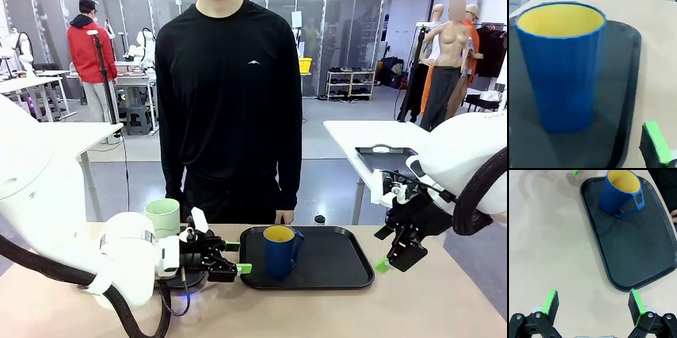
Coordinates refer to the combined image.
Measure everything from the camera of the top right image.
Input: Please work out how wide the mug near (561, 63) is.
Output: 6.3 cm, roughly.
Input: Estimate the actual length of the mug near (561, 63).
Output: It comes to about 13.1 cm.
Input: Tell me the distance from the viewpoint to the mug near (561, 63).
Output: 18.2 cm.
